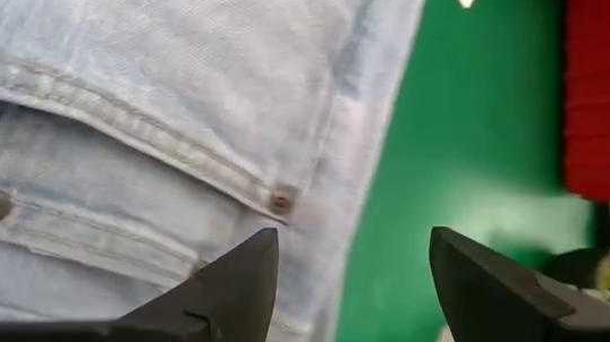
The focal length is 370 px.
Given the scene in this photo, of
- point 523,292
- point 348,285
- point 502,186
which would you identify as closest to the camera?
point 523,292

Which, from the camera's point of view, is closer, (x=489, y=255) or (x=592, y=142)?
(x=489, y=255)

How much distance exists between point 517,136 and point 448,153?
110mm

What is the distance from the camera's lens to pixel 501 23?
1.123 ft

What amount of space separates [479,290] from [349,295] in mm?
171

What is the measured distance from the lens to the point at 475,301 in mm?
82

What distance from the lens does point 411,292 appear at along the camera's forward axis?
0.273 meters

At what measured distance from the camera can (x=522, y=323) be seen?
6.6 centimetres

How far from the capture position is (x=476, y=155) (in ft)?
1.050

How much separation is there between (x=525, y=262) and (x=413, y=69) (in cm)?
23.8

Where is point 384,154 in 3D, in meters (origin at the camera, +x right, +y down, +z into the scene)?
(0.058, -0.012, 0.262)

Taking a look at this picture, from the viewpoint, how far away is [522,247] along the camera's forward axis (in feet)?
1.172

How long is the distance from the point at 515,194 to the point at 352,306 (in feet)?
0.721

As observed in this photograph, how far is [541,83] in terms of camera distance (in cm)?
38.1

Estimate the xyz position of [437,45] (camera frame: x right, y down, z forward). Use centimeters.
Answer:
(10.7, -10.1, 29.3)

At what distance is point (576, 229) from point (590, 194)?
0.252 feet

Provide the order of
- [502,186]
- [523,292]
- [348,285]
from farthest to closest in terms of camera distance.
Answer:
[502,186] → [348,285] → [523,292]

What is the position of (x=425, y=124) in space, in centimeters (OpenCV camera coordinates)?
(9.5, -3.7, 28.5)

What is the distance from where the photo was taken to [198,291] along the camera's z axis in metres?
0.065

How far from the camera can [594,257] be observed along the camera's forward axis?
331 millimetres

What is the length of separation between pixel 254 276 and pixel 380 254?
0.653ft

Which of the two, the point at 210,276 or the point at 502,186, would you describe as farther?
the point at 502,186
